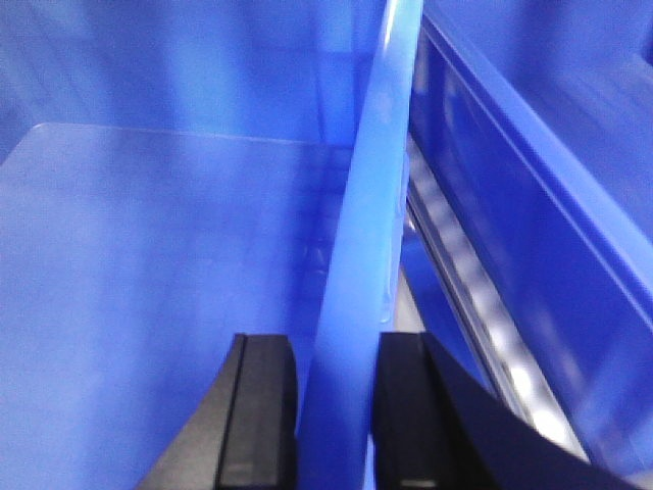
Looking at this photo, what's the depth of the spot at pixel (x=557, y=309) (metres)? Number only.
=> 0.325
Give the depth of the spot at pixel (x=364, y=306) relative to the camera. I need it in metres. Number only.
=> 0.124
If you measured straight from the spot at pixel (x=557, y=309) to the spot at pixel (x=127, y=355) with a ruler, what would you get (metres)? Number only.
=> 0.265
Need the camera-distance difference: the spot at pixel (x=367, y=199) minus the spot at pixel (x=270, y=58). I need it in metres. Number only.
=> -0.189
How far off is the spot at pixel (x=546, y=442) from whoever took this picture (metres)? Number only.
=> 0.072
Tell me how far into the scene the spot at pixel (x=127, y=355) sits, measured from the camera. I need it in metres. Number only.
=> 0.292
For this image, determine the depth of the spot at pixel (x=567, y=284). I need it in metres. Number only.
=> 0.294
